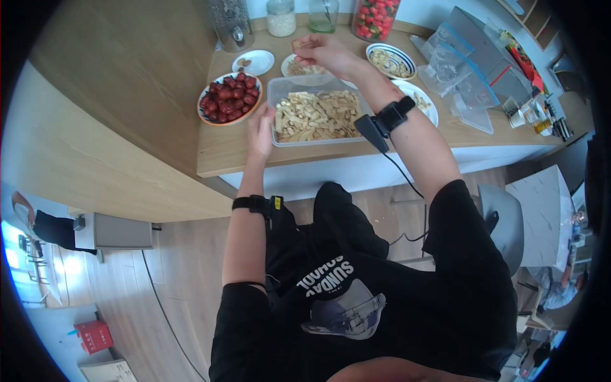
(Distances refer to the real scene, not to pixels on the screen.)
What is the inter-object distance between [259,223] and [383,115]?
282 mm

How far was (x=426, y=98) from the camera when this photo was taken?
46.3cm

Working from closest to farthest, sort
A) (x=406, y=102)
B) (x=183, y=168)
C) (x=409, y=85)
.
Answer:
(x=406, y=102) < (x=183, y=168) < (x=409, y=85)

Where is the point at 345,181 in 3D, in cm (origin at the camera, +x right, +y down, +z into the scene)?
(19.8, -1.4, 85.6)

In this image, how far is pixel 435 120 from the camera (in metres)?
0.45

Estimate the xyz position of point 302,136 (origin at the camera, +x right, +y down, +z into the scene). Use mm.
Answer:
(3, -105, 424)

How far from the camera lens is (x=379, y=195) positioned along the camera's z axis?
1.27 m

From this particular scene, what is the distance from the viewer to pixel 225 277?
0.29m

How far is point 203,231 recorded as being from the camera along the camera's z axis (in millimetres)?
1216

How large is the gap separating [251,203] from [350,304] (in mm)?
261

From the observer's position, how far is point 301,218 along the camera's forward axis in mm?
1218

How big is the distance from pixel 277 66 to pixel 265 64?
4.0 centimetres

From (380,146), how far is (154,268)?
1721 millimetres

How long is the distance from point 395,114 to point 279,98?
0.28 m

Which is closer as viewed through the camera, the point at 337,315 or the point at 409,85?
the point at 337,315

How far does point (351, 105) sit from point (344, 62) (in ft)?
0.58

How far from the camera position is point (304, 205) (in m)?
1.28

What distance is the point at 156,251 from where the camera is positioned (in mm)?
1160

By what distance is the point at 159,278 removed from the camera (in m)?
1.13

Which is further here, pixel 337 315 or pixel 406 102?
pixel 337 315

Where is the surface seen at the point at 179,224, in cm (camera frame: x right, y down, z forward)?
(-87.2, 28.2, 118.9)

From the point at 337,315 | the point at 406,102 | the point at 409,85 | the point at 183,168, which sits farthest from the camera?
the point at 409,85
